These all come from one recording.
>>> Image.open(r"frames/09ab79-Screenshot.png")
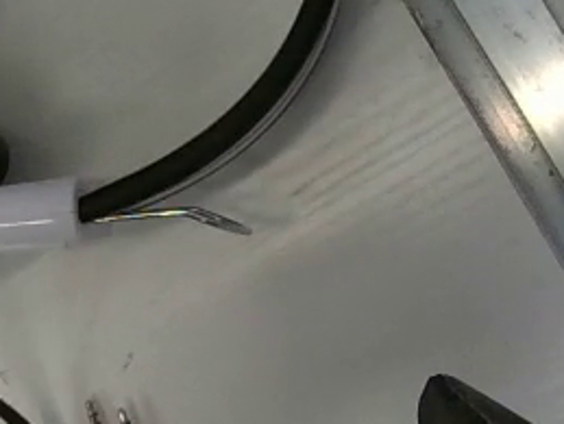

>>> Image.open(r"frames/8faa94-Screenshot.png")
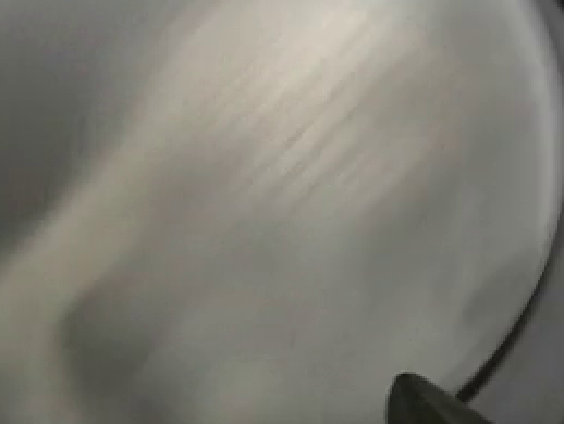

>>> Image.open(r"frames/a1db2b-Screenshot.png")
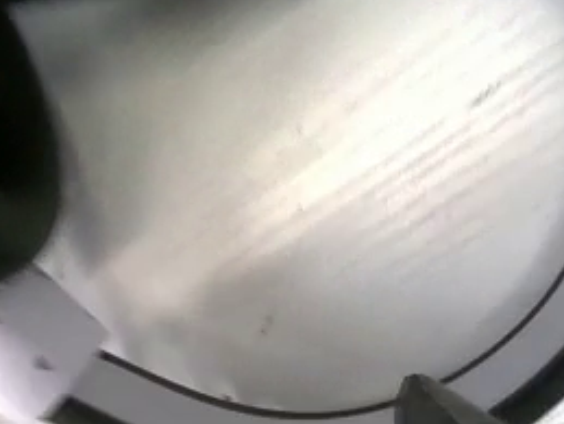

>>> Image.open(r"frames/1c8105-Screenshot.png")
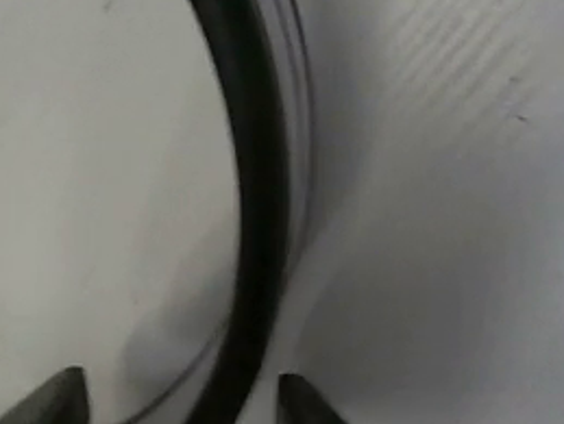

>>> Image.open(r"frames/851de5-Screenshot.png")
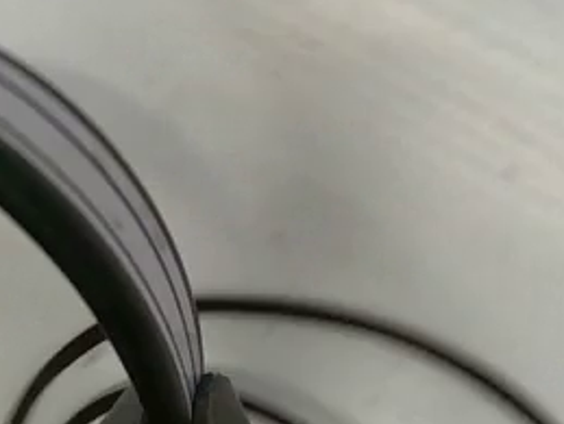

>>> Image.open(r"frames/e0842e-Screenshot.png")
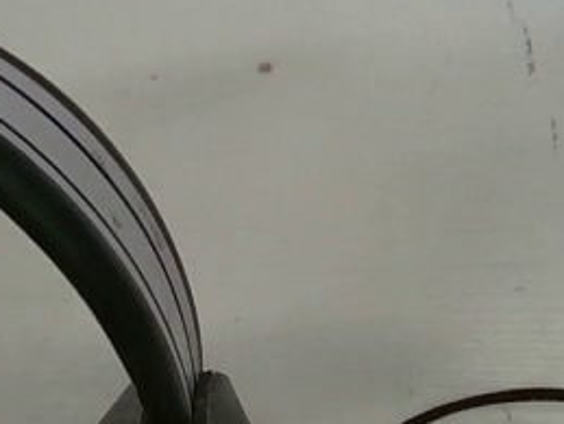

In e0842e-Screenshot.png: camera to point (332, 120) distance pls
About 372mm.
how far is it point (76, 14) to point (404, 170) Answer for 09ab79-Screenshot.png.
It's about 107mm.
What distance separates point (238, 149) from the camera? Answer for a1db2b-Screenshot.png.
Point (238, 149) sits about 223mm away.
